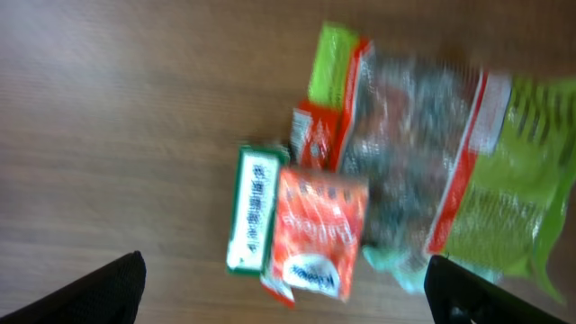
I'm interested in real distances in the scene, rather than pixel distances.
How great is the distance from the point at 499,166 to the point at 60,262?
1.025 ft

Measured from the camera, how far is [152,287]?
239mm

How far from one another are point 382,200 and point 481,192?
55 millimetres

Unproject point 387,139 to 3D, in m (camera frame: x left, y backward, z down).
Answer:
(-0.062, -0.177, -0.013)

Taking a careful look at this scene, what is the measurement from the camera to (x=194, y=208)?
224 millimetres

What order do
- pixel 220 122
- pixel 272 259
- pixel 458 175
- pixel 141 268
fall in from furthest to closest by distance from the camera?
pixel 220 122 → pixel 272 259 → pixel 458 175 → pixel 141 268

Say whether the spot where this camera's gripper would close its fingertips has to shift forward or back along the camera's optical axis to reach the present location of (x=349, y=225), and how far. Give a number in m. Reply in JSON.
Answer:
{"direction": "forward", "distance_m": 0.073}

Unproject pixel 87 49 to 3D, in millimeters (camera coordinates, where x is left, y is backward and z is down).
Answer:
(132, -193, -74)

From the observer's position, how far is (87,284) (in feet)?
0.23

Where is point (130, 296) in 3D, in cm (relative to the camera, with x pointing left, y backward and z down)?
(4.6, -8.6, 4.0)

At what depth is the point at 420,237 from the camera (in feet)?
0.60

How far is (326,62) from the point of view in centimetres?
19.9

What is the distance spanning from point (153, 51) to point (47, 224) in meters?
0.16

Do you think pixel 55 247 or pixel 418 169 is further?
pixel 55 247

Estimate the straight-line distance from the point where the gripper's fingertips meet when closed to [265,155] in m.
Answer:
0.10

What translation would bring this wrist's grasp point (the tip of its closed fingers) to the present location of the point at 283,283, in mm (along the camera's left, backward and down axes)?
(1, -104, 49)

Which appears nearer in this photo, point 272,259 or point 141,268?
point 141,268

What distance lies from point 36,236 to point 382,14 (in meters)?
0.30

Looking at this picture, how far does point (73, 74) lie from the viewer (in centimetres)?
19.7

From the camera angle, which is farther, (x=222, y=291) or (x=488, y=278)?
(x=222, y=291)

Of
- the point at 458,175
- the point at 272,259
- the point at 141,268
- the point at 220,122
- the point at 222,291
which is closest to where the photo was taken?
the point at 141,268

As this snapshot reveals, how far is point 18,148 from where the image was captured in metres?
0.21

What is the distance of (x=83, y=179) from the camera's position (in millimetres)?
214

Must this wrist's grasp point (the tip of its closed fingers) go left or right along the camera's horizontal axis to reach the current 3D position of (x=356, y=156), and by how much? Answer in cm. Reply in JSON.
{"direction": "right", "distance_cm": 4.6}

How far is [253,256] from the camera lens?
0.20 meters

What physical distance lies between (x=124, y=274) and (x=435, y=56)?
0.726 ft

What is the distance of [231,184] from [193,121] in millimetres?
54
